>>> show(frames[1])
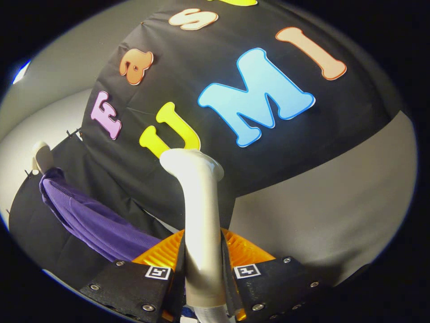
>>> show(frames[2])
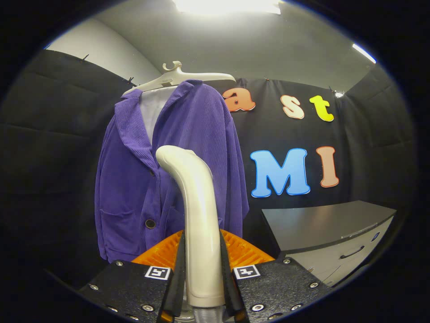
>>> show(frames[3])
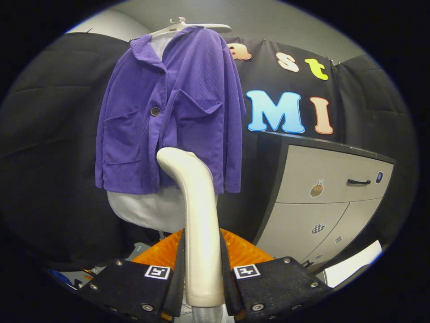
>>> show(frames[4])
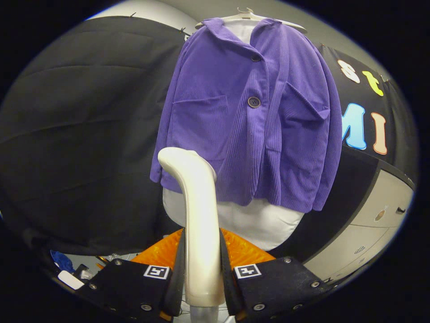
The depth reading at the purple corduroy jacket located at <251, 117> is 22.0 centimeters.
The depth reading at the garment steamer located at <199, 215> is 11.8 centimeters.
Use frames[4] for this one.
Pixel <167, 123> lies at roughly 34.6 centimeters from the camera.
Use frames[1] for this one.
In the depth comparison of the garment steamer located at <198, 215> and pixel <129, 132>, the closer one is the garment steamer located at <198, 215>.
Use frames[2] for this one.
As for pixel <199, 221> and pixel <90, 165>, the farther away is pixel <90, 165>.
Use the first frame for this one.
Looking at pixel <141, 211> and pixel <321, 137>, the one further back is pixel <141, 211>.
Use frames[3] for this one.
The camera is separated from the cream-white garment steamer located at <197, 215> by 11.8 centimeters.
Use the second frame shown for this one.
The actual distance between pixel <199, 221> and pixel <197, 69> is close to 322.5 centimeters.
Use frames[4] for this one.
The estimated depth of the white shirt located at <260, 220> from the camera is 25.0 centimeters.
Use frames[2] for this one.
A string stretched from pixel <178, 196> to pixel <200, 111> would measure 21.1 centimeters.
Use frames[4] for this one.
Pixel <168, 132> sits 34.3 centimeters from the camera.
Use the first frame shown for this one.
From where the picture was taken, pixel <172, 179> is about 79.8 centimeters away.
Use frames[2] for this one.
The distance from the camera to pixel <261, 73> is 238.4 centimeters.
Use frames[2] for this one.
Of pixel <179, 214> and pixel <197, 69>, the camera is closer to pixel <179, 214>.
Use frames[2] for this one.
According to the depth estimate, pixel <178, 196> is 25.0 centimeters from the camera.
